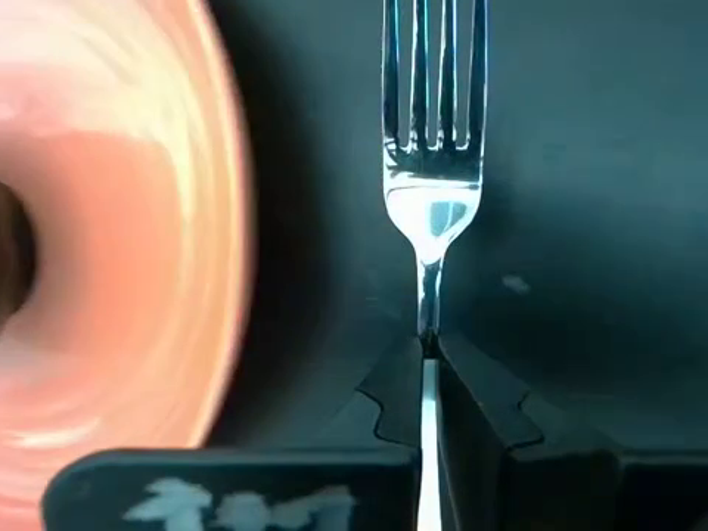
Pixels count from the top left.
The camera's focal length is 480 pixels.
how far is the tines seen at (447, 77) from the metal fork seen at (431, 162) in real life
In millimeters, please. 22mm
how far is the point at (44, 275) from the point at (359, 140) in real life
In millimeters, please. 128mm
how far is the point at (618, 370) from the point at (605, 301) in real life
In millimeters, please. 20mm
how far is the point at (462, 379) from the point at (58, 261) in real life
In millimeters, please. 161mm
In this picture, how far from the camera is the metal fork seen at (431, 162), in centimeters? 11.4cm
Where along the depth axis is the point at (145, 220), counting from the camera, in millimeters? 161mm
